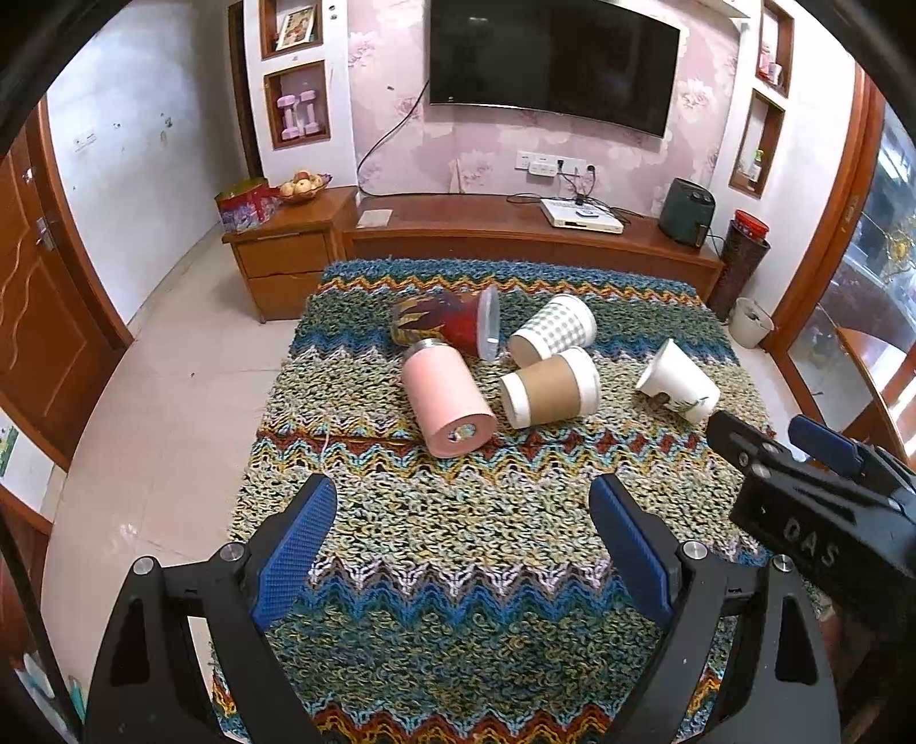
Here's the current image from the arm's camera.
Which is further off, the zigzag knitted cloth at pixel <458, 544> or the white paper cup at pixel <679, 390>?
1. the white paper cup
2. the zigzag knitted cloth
1.
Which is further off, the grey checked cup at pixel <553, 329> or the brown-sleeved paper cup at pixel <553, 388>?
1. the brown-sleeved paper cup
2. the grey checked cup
2.
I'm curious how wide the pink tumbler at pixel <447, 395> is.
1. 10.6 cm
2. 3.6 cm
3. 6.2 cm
3.
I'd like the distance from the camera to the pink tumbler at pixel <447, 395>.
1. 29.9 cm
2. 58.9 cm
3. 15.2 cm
1.
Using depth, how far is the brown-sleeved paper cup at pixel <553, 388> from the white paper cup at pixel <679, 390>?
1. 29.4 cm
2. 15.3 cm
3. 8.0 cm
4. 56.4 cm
2.
